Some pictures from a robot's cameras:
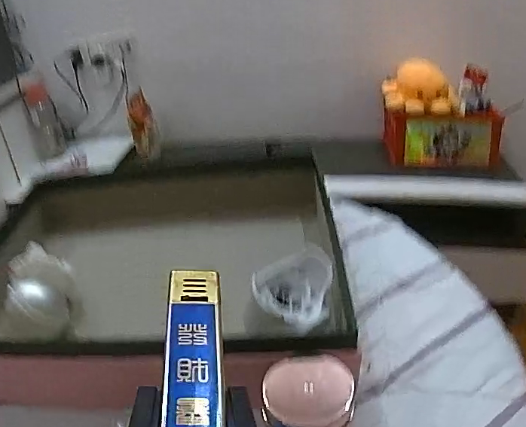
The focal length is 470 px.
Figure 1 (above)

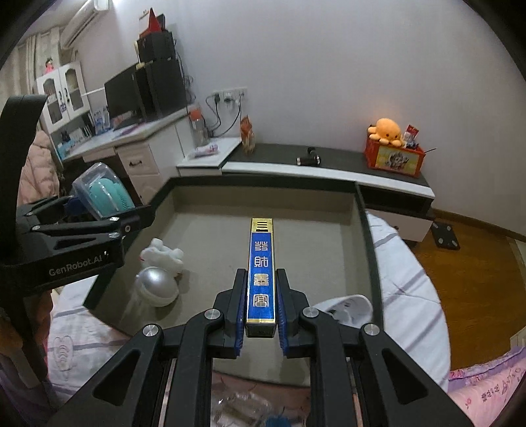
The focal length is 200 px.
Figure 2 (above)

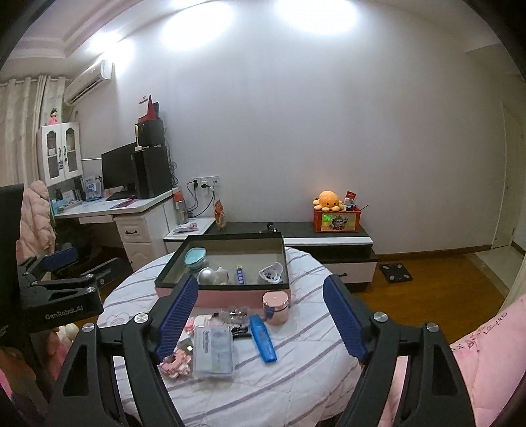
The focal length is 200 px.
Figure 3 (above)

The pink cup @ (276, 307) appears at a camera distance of 320 mm.
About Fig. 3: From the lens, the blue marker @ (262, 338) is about 294 mm away.
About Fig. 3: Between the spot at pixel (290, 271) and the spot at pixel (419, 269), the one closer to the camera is the spot at pixel (290, 271).
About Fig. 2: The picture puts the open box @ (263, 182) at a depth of 276 mm.
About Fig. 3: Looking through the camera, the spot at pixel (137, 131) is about 1182 mm away.
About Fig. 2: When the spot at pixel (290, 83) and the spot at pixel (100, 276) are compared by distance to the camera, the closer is the spot at pixel (100, 276).
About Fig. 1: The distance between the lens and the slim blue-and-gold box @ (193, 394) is 100 mm.
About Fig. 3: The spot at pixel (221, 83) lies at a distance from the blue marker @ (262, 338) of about 1633 mm.
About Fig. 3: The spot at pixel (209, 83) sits 1278 mm from the camera.
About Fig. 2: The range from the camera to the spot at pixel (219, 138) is 1301 mm.
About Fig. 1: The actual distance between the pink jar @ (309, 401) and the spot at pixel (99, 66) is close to 1418 mm.
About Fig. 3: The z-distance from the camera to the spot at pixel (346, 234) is 1339 mm.
